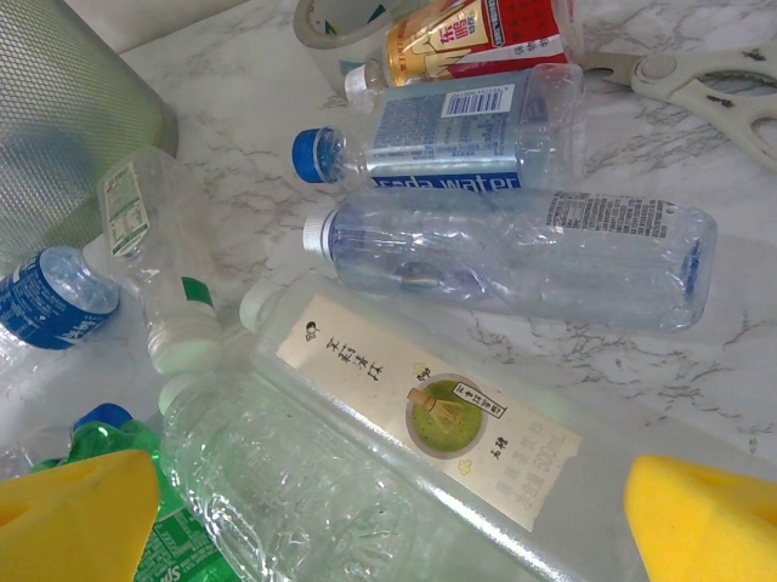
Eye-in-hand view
1. Identify the one nearer the gripper fingertips: the tea label @ (x=413, y=424) or the blue-capped bottle @ (x=474, y=127).
tea label
2. Does the scissors @ (x=710, y=67) lie closer than 50 centimeters to the tips of the claw? True or false?
true
3. Need to know: does aligning with the white-capped bottle @ (x=510, y=249) require a leftward move of the jaws? True or false?
false
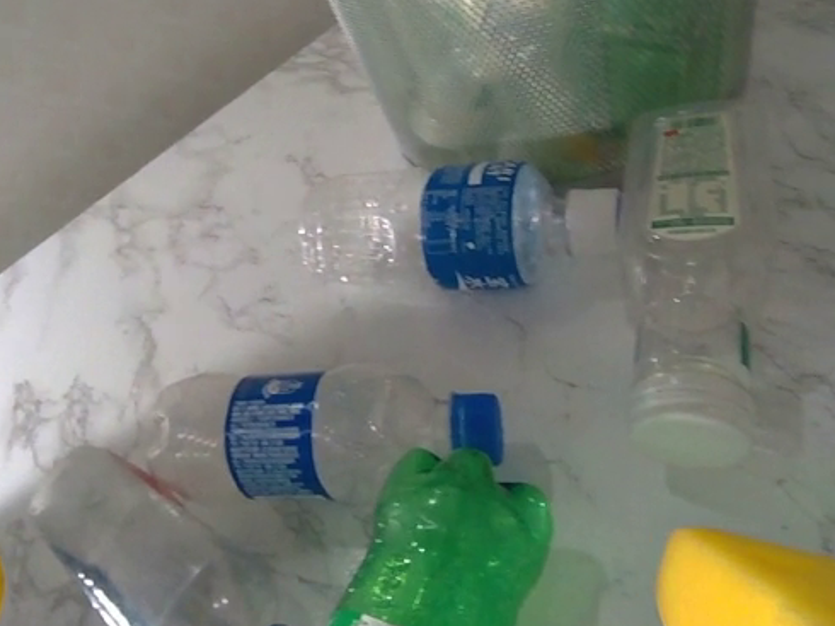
4. Identify the one nearer the gripper fingertips: the green bottle @ (x=437, y=587) or the bin @ (x=547, y=7).
green bottle
